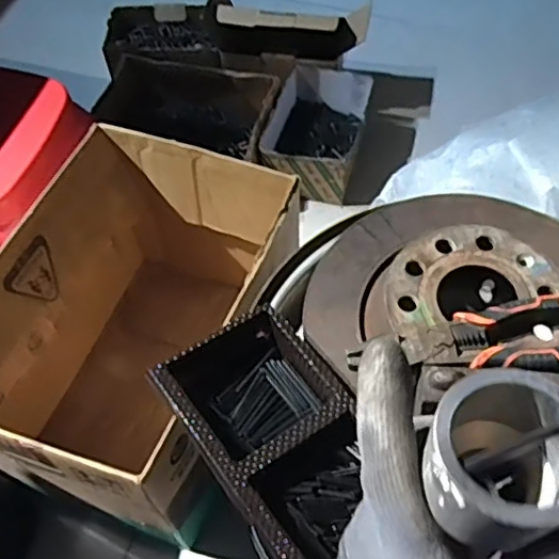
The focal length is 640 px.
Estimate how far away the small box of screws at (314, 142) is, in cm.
107.7
